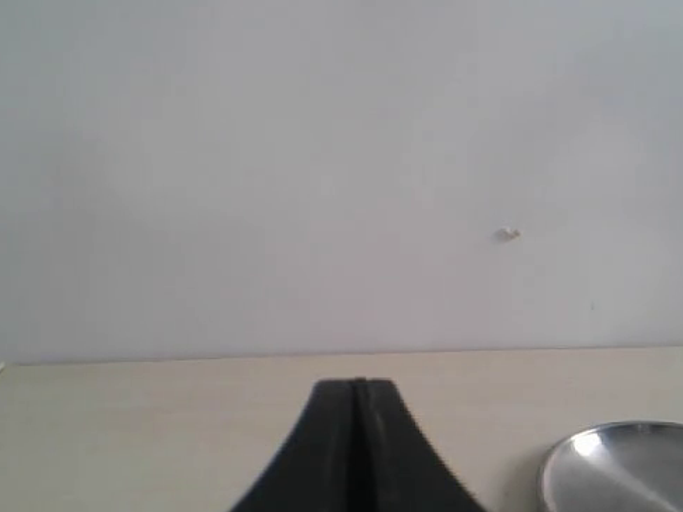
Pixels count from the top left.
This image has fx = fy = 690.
farther from camera: the spot at pixel (551,84) or the spot at pixel (41,340)?
Answer:
the spot at pixel (41,340)
In the actual world, the spot at pixel (41,340) is how far from the spot at pixel (543,115)? Say it as you would aloud.
Answer:
fifty-five centimetres
what depth is the spot at pixel (361,76) at
Say it as you would aloud.
Answer:
sixty-one centimetres
Find the depth of the spot at pixel (16,279). Say it as you would aloud.
Answer:
seventy centimetres
Checking: how far is the spot at pixel (543,115) from my camera right now? Say it as you would aloud.
Answer:
sixty-two centimetres
